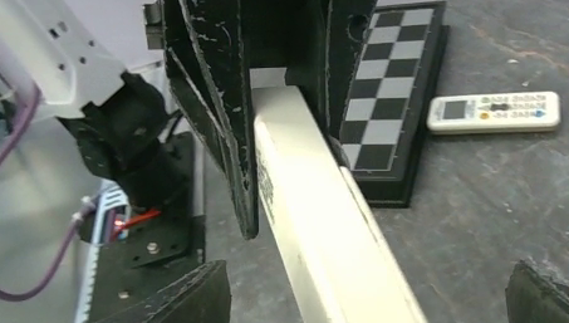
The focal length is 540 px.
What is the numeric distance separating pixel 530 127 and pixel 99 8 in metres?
0.61

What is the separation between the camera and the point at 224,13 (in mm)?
182

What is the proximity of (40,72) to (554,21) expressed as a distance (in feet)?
1.84

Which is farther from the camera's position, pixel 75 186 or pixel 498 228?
pixel 75 186

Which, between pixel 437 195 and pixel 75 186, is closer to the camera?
pixel 437 195

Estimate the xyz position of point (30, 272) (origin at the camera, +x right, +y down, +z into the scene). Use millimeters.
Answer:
(-267, 120, 620)

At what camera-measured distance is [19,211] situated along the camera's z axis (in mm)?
711

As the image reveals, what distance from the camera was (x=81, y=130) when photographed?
53.5 cm

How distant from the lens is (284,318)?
0.47 m

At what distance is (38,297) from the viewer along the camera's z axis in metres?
0.59

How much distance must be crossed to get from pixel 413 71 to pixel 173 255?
32.0cm

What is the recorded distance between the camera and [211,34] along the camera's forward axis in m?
0.18

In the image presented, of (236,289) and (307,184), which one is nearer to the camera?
(307,184)

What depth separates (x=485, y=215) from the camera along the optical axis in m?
0.47

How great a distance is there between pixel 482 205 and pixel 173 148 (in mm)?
369

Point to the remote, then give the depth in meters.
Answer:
[495, 109], 0.530 meters

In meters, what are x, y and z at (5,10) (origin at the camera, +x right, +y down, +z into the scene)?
(-0.213, -0.116, 0.474)

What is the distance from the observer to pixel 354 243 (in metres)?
0.15
